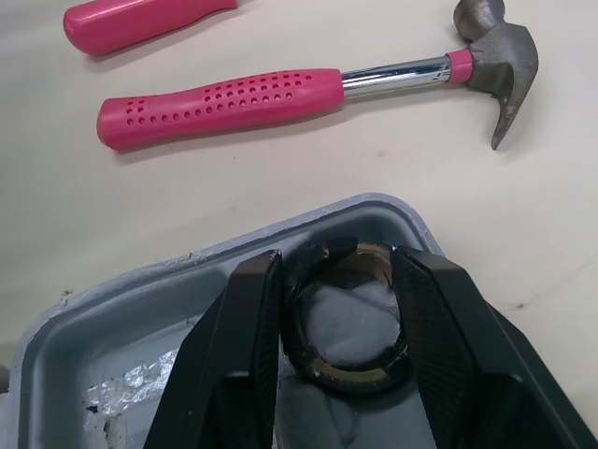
The estimated depth of the black tape roll at pixel (352,377) from the camera is 9.3 cm.
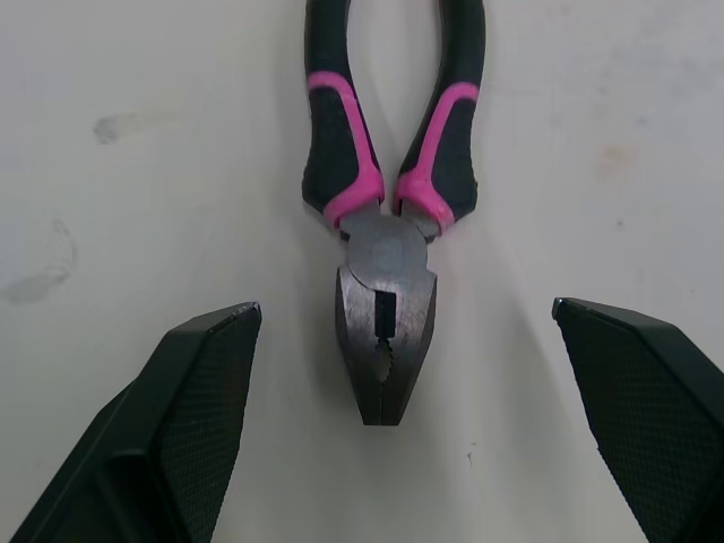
The estimated depth of the pliers at pixel (382,270) from the camera is 11.5 cm.
